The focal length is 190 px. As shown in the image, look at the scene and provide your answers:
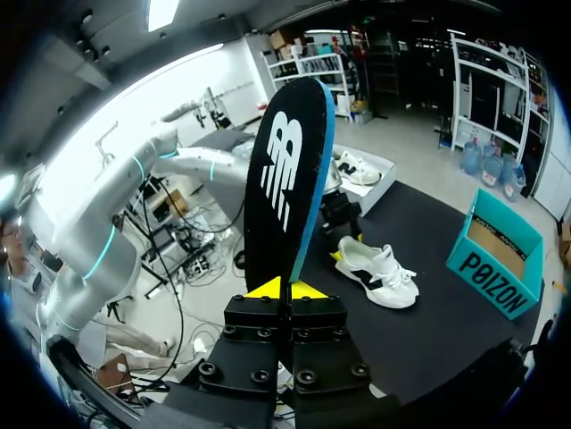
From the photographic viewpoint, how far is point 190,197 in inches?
114.89

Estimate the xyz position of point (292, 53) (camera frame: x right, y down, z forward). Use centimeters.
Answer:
(11.1, -349.1, 311.9)

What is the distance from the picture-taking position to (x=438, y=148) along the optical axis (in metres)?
2.088

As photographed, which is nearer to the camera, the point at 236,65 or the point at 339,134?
the point at 339,134

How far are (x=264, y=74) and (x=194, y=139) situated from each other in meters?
2.624

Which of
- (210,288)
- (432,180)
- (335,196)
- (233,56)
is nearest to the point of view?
(335,196)

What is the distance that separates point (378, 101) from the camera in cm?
406.1

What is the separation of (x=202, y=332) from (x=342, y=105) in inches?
163.36

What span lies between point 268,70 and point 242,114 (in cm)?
153.4

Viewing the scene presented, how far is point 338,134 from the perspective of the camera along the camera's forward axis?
307.8 cm

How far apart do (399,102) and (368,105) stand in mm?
1769

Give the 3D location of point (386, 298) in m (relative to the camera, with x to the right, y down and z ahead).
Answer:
(0.269, 0.235, 0.419)

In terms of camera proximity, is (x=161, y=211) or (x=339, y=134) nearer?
(x=161, y=211)

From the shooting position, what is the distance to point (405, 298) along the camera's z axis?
0.390 meters

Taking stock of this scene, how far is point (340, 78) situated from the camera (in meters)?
3.449

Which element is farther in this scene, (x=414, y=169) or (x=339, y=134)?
(x=339, y=134)

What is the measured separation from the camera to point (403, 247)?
54.8cm

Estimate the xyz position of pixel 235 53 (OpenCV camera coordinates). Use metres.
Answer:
(-1.342, -4.124, 3.538)

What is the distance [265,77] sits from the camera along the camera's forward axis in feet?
14.076

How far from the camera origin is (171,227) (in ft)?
6.813

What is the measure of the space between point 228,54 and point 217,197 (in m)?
4.708

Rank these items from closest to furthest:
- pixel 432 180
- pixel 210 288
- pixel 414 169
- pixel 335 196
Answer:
pixel 335 196, pixel 210 288, pixel 432 180, pixel 414 169

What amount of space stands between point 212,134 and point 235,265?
182.7cm
